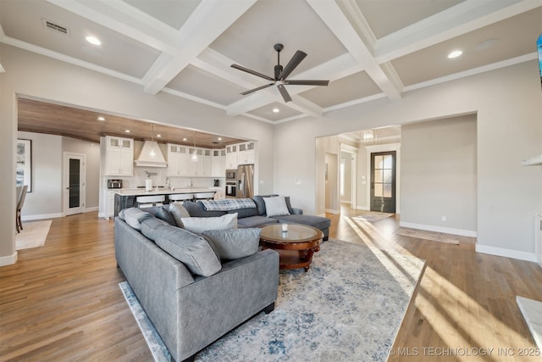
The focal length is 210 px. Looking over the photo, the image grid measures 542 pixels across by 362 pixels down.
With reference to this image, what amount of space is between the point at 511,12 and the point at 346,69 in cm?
165

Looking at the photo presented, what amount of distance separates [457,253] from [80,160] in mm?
10805

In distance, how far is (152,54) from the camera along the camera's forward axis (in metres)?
3.04

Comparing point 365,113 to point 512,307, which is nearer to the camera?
point 512,307

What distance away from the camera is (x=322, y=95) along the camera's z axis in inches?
178

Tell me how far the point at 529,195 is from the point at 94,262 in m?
6.62

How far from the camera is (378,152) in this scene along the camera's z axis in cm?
784

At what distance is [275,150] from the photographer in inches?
260

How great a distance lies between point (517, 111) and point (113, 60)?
6239 mm

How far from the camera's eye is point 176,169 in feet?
26.6

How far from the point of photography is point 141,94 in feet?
12.6

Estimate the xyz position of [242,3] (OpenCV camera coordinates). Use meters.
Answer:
(-0.26, -1.65, 1.95)

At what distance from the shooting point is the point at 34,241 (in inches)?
157

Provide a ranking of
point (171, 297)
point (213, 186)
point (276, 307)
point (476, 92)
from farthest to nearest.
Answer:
1. point (213, 186)
2. point (476, 92)
3. point (276, 307)
4. point (171, 297)

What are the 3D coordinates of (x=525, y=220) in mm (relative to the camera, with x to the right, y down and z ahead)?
(3926, 614, 3229)

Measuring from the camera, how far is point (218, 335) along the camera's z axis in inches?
60.9

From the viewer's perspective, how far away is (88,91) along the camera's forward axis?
10.8ft

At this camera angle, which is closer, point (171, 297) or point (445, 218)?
point (171, 297)

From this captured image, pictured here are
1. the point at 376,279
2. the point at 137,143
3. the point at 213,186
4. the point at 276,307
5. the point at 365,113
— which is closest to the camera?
the point at 276,307

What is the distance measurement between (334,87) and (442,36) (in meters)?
1.89

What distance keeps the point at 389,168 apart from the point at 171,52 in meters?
7.58

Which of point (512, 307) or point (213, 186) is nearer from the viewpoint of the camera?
point (512, 307)

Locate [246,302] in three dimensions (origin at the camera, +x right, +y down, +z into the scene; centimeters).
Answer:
(-20, 98, 170)
